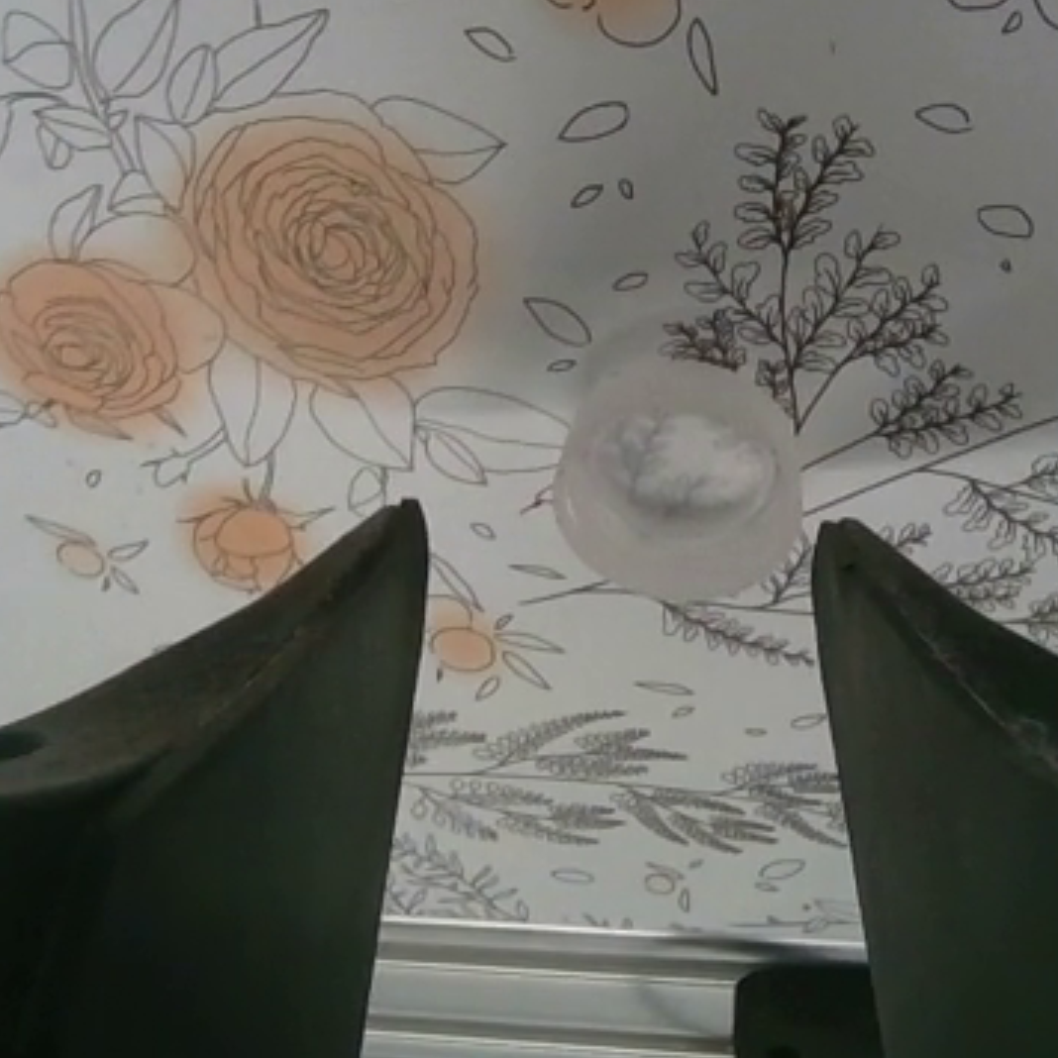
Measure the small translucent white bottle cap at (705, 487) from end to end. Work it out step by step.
Real span ≈ 3.5 cm
Opposite edges: (562, 452), (801, 512)
Apparent span = √((801 - 562)² + (512 - 452)²) = 246 px
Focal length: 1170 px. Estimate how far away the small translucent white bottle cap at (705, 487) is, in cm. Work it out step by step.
Distance = focal length · real span / apparent span = 1170 · 3.5 / 246 = 16.6 cm
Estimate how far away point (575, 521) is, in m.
0.171
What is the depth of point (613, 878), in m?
0.220
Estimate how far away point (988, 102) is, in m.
0.131
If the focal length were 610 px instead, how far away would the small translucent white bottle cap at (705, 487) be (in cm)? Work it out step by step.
Distance = focal length · real span / apparent span = 610 · 3.5 / 246 = 8.7 cm
